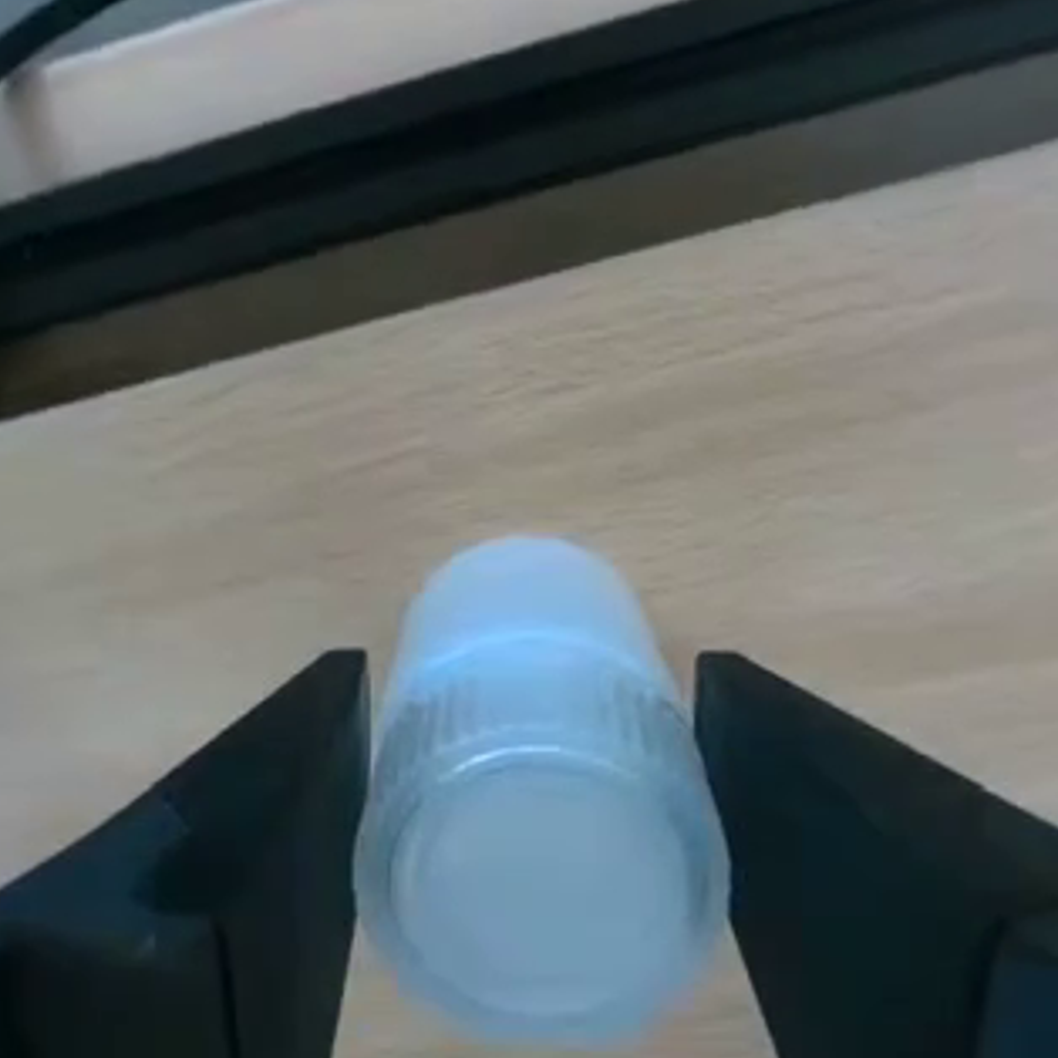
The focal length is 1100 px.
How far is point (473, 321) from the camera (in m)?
0.141
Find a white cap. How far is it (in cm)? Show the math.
Location: (540, 837)
Opposite edges: (372, 791), (705, 791)
Size in the image = 705 - 372 = 333 px
True size ≈ 2.7 cm
Depth = focal length · true size / size in the image = 1100 · 2.7 / 333 = 8.9 cm
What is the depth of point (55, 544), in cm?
15.2
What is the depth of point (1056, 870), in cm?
6.3
